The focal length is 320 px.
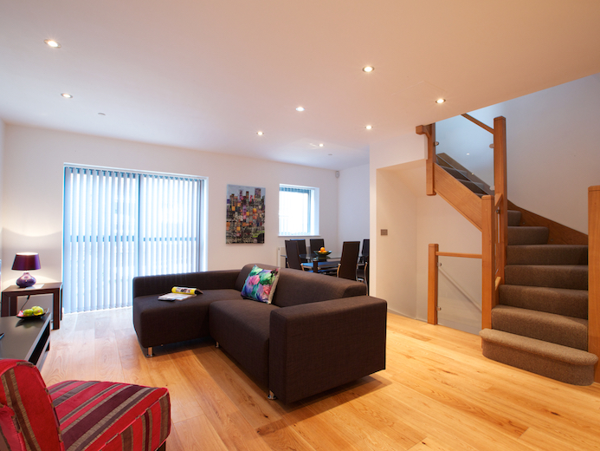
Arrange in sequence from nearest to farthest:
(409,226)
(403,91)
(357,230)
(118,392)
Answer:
(118,392) < (403,91) < (409,226) < (357,230)

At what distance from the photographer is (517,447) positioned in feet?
5.65

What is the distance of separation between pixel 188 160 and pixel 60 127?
1.76 metres

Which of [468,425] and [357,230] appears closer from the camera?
[468,425]

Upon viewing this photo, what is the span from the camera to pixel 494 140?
3.60 m

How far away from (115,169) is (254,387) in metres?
4.28

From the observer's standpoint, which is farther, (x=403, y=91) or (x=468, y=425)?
(x=403, y=91)

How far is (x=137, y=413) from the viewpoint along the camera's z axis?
140cm

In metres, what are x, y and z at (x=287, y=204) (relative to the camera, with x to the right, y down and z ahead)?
(-0.25, -0.47, 7.02)

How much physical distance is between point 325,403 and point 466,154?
454 cm

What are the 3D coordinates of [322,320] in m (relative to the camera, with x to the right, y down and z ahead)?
(0.16, 0.64, 2.16)

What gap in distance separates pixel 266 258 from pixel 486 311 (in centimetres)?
415

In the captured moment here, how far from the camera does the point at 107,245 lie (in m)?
5.14

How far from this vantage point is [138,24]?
2.20 m

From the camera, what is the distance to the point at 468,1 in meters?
1.88

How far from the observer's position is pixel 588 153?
12.4ft

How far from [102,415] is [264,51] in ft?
8.12

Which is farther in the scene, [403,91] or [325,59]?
[403,91]

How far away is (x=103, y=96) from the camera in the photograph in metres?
3.42

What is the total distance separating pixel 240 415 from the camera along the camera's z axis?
209cm

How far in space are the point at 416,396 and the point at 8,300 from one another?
4476mm

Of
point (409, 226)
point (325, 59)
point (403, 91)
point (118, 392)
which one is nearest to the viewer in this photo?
point (118, 392)

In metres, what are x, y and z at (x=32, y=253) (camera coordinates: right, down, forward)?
(-3.45, 0.36, 4.27)
